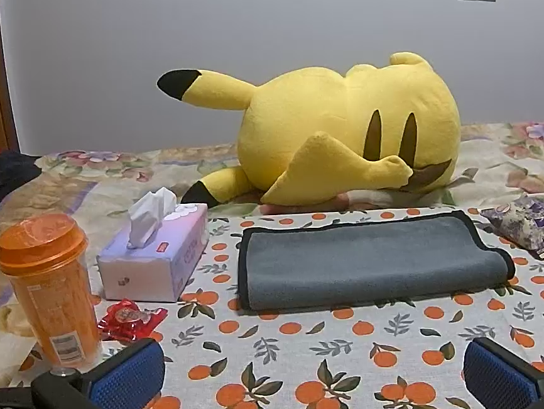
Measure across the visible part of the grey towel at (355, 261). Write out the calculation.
True size ~ 29.9 cm
Edges: (238, 271), (501, 250)
Size in the image = sqrt((501 - 238)**2 + (271 - 250)**2) = 264 px
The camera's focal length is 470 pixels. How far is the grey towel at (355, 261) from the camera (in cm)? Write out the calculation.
Distance from the camera = focal length * true size / size in the image = 470 * 29.9 / 264 = 53.2 cm
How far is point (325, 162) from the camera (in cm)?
67.8
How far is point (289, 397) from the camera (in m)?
0.359
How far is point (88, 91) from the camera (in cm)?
169.1
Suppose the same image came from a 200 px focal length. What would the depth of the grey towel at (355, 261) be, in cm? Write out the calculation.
Distance from the camera = focal length * true size / size in the image = 200 * 29.9 / 264 = 22.7 cm
